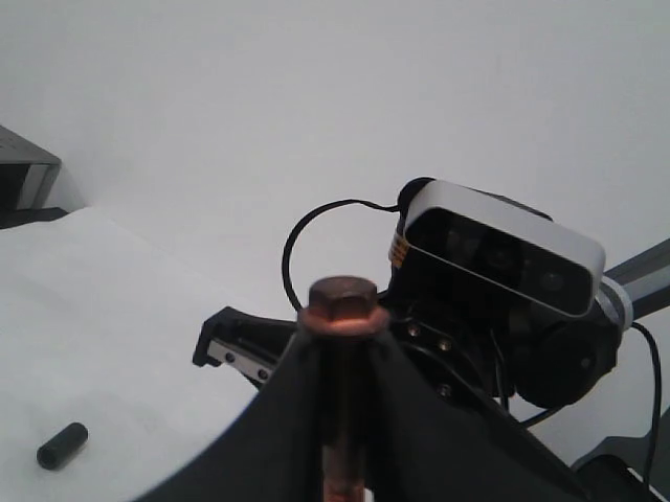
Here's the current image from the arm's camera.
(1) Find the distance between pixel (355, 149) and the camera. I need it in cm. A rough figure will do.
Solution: 73 centimeters
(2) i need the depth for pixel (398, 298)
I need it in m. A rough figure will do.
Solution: 0.24 meters
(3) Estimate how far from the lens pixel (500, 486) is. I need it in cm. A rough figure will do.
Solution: 6 centimeters
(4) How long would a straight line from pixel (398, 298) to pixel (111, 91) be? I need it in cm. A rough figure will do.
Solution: 66 centimeters
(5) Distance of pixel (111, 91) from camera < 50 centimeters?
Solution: no
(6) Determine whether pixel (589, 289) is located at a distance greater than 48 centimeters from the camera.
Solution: no
